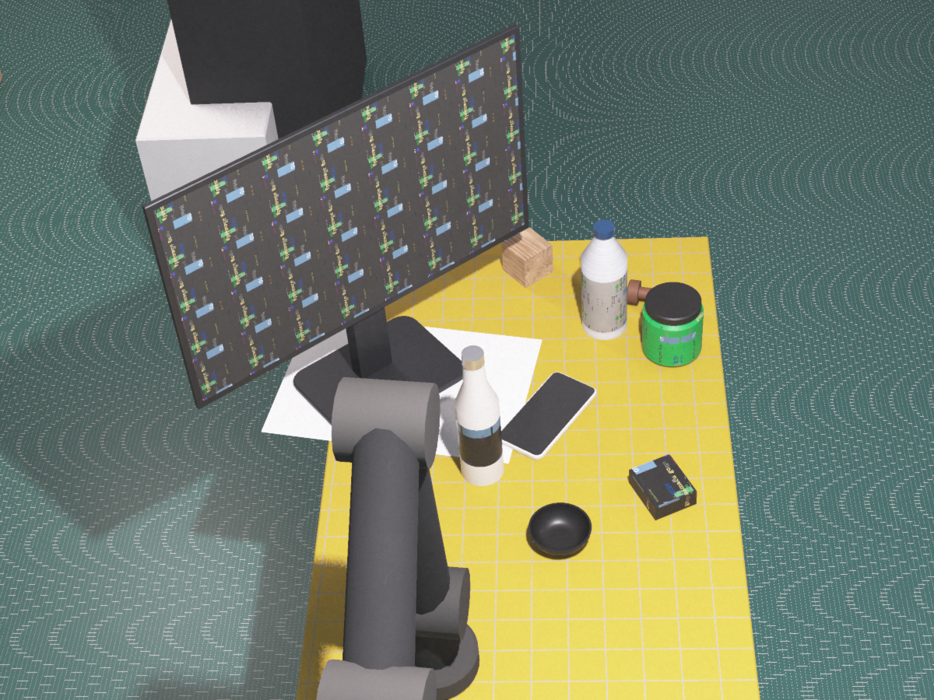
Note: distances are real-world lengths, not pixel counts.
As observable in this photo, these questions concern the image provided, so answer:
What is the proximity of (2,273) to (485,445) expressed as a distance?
1816 millimetres

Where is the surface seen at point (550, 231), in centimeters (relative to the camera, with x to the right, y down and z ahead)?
(18.7, -26.6, 358.0)

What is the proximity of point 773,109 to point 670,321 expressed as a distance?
1702mm

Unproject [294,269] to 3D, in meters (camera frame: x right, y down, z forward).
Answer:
(-0.230, -0.108, 2.137)

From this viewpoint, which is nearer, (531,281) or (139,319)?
(531,281)

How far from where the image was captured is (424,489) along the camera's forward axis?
1.69 m

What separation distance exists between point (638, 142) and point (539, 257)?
1.38 metres

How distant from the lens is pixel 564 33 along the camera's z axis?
162.63 inches

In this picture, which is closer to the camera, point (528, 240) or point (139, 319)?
point (528, 240)

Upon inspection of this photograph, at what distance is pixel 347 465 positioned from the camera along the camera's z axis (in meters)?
2.26

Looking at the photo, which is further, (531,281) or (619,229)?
(619,229)

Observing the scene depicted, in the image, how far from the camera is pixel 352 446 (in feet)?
5.22

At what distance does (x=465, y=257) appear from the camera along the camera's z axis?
7.691 feet

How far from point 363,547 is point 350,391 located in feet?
0.56

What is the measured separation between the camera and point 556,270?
252.6 cm

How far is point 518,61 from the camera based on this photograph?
2.19 m

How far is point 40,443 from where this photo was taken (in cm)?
321.8
